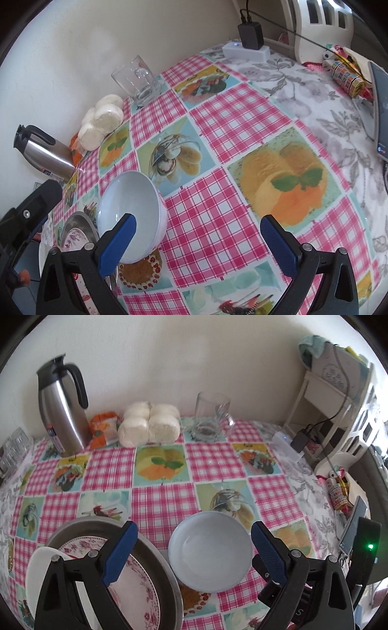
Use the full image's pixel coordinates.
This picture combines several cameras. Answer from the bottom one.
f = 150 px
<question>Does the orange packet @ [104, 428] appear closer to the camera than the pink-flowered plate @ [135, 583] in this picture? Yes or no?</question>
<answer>no</answer>
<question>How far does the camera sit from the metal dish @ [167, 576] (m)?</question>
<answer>Approximately 0.149 metres.</answer>
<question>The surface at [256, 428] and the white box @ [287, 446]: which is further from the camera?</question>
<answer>My answer is the surface at [256, 428].</answer>
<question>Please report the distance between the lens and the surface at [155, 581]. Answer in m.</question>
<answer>The camera is 0.144 metres from the surface at [155, 581].</answer>
